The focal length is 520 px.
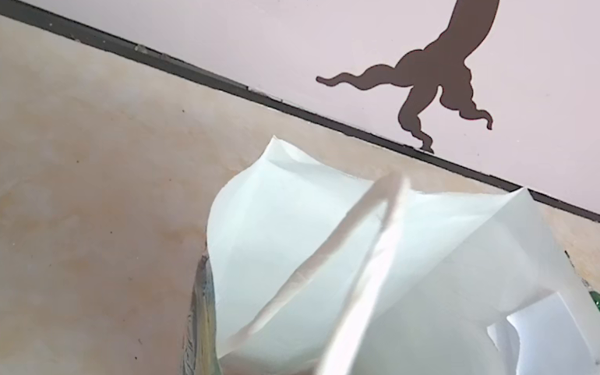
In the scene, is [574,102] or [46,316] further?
[574,102]

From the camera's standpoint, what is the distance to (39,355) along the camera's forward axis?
0.361 metres

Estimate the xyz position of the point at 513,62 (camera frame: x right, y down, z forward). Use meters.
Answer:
(0.261, -0.140, 0.635)

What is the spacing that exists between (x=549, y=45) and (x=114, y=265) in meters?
0.532

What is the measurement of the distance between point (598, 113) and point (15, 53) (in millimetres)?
688

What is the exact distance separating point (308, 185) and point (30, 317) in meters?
0.267

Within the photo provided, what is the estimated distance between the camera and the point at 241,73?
0.622m

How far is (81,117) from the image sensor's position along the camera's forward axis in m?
0.491

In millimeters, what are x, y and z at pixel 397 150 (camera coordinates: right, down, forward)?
(135, -46, 709)

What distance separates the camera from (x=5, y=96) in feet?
1.543

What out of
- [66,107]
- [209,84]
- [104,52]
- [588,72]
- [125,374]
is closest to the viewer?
[125,374]

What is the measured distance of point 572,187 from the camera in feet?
2.592

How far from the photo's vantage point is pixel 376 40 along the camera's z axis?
60.6 centimetres

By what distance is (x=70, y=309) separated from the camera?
387 mm

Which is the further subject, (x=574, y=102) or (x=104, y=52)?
(x=574, y=102)

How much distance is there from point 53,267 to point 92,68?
20.6 cm

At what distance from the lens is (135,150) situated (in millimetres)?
492

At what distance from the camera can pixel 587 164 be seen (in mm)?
758

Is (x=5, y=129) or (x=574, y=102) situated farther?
(x=574, y=102)

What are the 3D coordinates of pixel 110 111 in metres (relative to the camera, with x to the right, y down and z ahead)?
(-0.174, -0.064, 0.507)

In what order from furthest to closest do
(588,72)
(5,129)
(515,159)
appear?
(515,159) → (588,72) → (5,129)

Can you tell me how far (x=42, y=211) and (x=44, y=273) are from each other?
5.2cm

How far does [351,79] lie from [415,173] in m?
0.137
